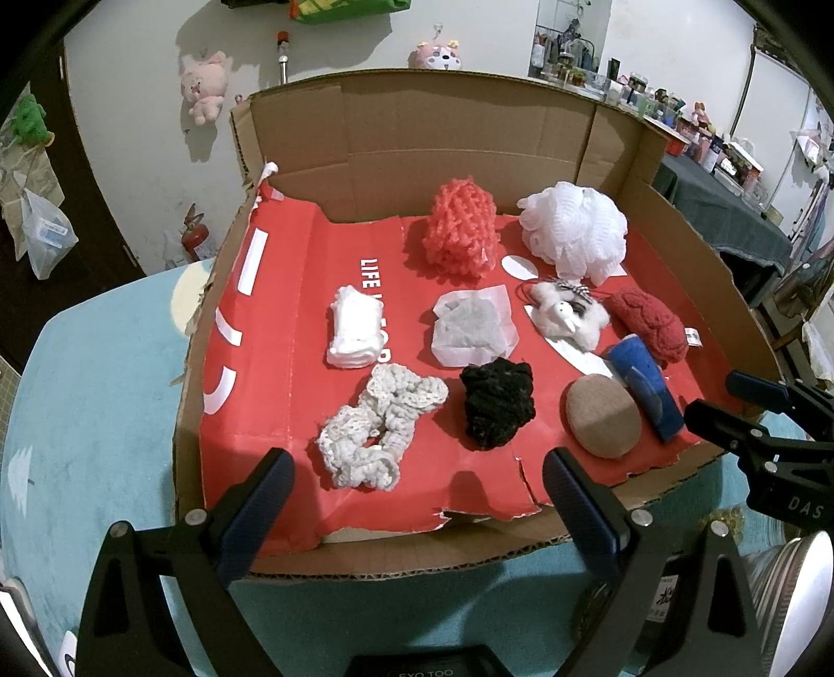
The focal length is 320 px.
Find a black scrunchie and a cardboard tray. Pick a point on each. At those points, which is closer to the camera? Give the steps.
Black scrunchie: pixel (499, 389), depth ≈ 14.2 cm
Cardboard tray: pixel (366, 144), depth ≈ 19.9 cm
Depths: 14.2 < 19.9
Closer: black scrunchie
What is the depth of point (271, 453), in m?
0.10
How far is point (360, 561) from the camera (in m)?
0.10
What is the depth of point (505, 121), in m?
0.19
